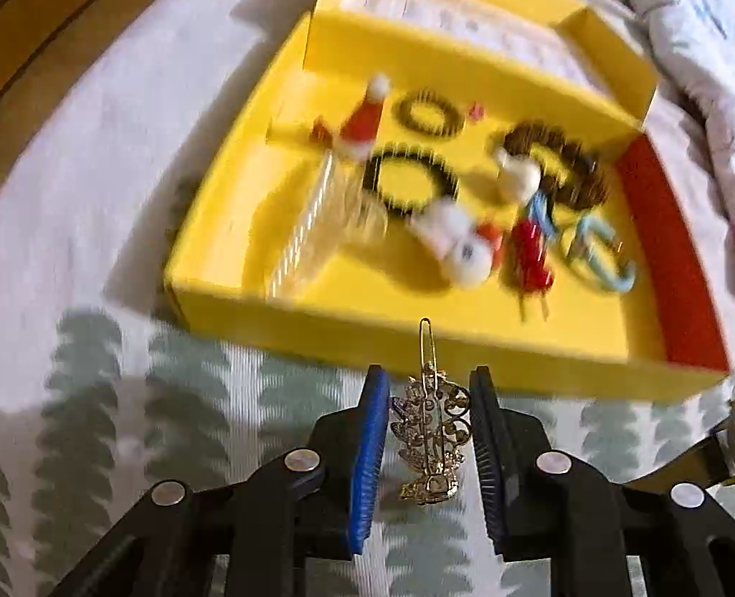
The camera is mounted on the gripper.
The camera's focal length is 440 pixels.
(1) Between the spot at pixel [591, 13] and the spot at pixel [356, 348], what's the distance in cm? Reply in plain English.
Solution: Around 55.4 cm.
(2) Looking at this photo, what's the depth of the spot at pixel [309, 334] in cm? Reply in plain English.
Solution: Depth: 20.5 cm.
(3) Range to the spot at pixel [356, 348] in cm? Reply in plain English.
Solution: Depth: 21.4 cm.
